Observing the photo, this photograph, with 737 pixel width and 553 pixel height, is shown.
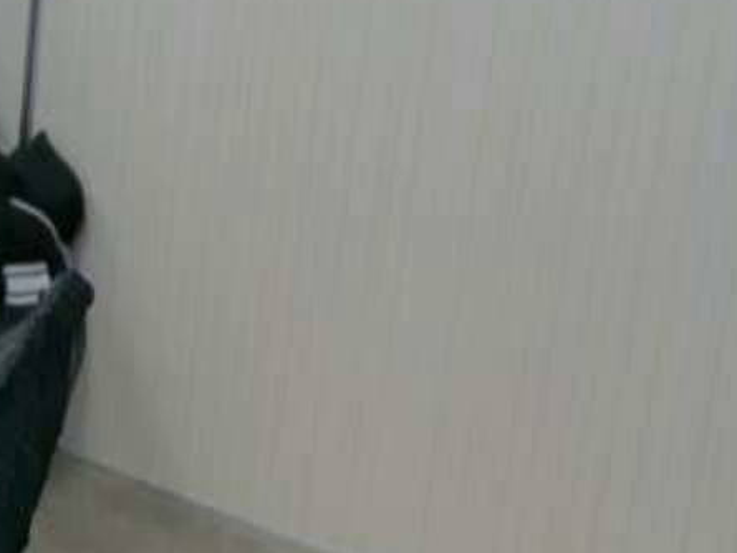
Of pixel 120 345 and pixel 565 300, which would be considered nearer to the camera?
pixel 565 300

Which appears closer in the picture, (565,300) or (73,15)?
(565,300)

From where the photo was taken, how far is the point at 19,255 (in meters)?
1.190

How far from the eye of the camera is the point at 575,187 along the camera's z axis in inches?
44.13

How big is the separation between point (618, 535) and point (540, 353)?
0.223 metres

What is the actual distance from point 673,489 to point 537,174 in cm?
37.7

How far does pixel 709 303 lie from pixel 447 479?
410mm

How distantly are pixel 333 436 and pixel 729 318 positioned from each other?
578mm

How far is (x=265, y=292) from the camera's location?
1258 millimetres

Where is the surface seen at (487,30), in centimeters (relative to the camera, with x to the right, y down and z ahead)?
(16.6, -25.4, 114.0)

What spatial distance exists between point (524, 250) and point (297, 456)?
0.423m

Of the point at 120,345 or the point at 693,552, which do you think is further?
the point at 120,345

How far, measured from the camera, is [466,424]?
3.885ft

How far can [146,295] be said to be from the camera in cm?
131.4

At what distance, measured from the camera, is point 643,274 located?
110.3cm

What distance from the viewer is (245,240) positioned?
126.1 cm

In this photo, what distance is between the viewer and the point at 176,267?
1.297 metres

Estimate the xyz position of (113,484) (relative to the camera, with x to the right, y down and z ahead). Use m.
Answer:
(-0.419, 0.258, 1.325)

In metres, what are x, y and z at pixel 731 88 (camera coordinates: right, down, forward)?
(0.472, -0.182, 1.059)

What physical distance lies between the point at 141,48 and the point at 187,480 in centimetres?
52.2

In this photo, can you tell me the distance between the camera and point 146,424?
1.331 m
